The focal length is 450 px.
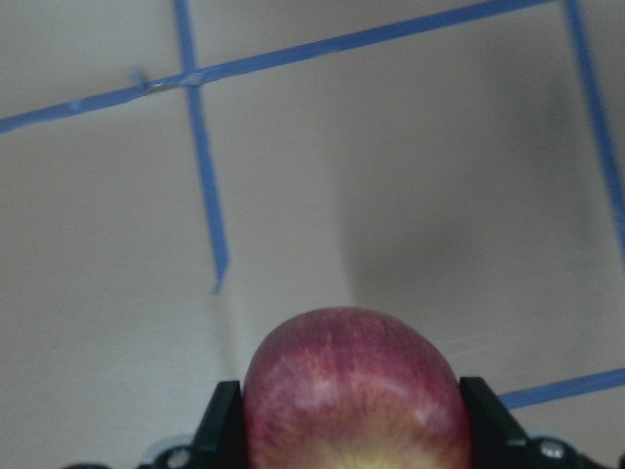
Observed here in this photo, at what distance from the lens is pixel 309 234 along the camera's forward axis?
0.924 ft

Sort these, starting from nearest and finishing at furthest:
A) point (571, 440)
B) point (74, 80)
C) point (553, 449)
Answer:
1. point (553, 449)
2. point (571, 440)
3. point (74, 80)

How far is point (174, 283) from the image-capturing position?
0.28 metres

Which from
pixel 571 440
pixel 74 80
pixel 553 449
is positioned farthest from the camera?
pixel 74 80

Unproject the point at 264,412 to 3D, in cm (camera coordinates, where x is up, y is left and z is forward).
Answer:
(-5.1, 1.4, 13.1)

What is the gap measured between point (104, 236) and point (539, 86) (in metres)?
0.29

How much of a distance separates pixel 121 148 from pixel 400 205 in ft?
0.59

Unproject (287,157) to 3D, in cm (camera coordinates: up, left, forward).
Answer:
(4.9, 1.6, 28.4)

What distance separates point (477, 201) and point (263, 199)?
0.13m

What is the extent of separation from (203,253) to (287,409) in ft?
0.57

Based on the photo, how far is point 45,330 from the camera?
28.7 centimetres

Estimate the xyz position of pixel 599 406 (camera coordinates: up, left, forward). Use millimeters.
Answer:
(-102, -170, 268)

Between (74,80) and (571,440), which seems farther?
(74,80)

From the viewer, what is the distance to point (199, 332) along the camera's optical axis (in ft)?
0.93

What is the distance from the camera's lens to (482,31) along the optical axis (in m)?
0.28

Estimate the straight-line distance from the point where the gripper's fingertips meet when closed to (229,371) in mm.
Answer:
138

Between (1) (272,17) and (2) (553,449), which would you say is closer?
(2) (553,449)

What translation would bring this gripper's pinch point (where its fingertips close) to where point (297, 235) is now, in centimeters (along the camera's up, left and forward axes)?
(5.8, 2.2, 12.1)

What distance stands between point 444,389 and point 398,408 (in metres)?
0.02

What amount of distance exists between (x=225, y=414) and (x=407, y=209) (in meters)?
0.19

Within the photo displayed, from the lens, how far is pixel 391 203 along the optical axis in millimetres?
280

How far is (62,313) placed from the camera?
0.942 ft

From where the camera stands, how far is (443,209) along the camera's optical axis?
0.913 ft

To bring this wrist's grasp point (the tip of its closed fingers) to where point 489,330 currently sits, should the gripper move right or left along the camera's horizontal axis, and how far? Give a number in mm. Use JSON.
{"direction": "right", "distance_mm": 94}

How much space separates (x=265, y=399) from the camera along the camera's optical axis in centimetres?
13.3

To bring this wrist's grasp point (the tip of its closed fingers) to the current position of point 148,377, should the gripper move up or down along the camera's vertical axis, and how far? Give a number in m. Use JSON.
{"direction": "down", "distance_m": 0.030}

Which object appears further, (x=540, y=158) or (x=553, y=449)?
(x=540, y=158)
